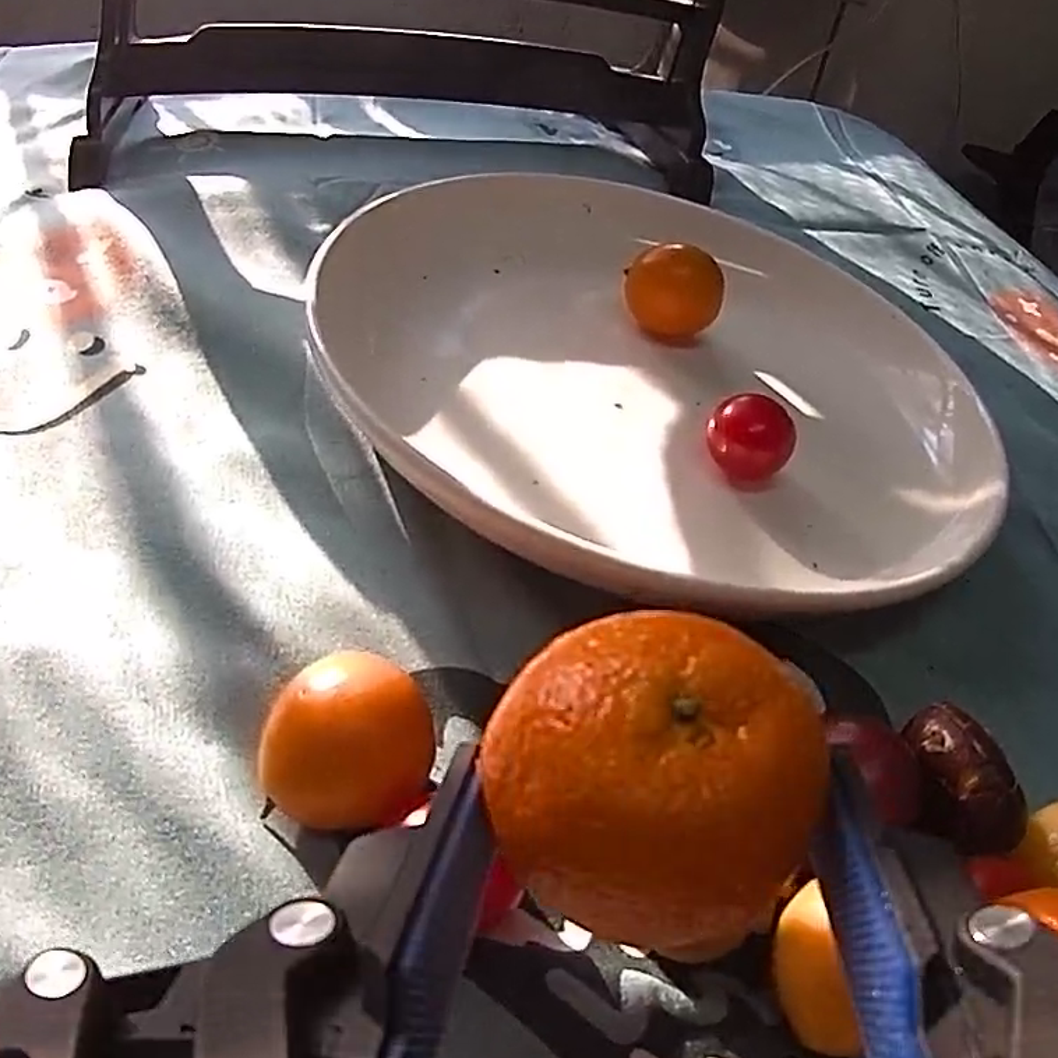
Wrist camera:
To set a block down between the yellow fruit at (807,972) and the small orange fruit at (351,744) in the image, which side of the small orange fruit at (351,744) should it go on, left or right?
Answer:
right
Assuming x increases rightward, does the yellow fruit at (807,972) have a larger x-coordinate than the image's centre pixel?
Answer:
yes
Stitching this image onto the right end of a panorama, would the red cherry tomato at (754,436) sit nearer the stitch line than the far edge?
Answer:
no
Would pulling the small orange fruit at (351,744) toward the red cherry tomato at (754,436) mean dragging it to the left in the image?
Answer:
no
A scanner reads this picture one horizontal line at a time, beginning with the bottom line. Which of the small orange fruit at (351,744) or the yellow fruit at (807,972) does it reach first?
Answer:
the yellow fruit
